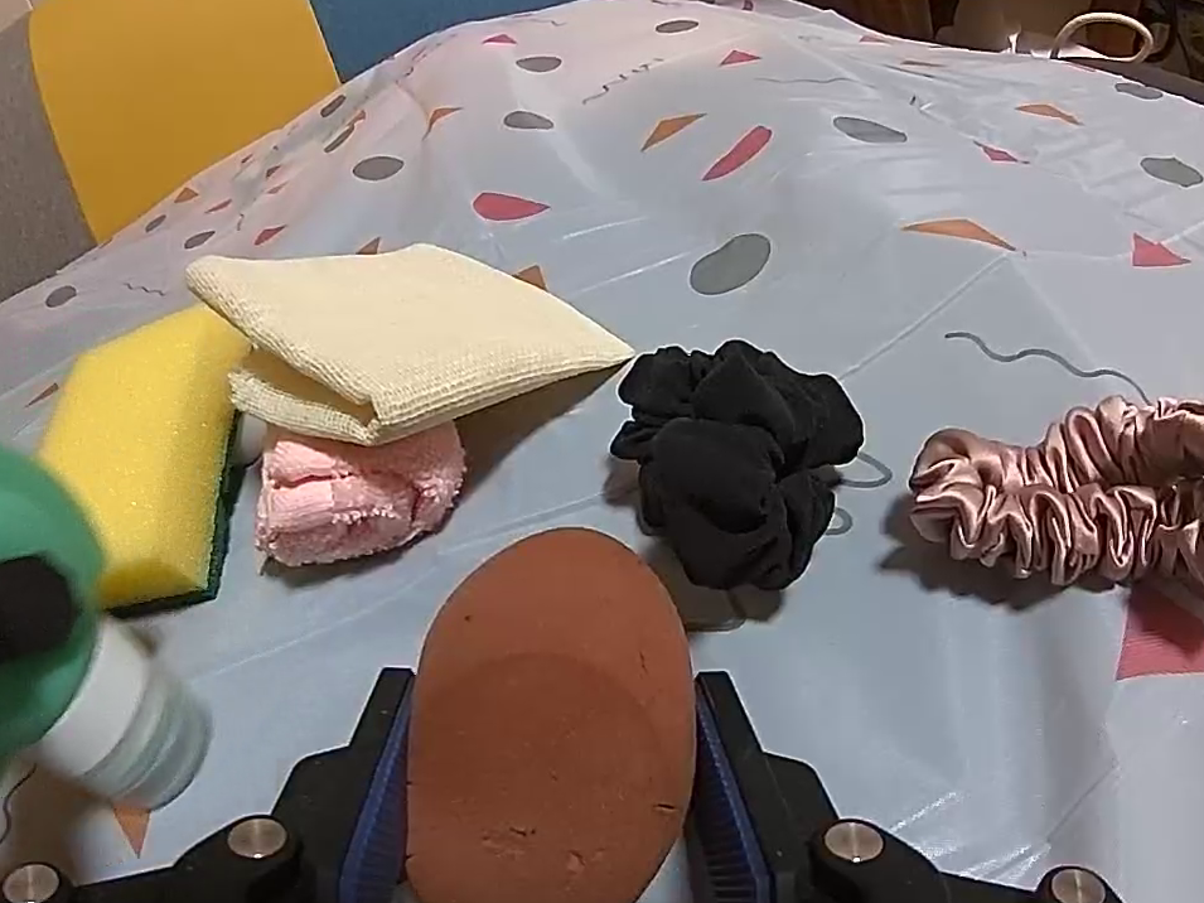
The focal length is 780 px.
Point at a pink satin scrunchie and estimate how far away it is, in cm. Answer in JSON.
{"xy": [1113, 511], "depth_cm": 11.1}
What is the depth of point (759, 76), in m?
0.367
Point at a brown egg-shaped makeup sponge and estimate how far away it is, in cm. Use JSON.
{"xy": [550, 743], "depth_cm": 9.8}
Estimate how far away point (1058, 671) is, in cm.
11.0
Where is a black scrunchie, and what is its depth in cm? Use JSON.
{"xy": [734, 467], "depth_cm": 12.6}
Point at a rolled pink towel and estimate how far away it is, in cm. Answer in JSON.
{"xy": [356, 497], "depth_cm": 17.3}
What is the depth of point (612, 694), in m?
0.100
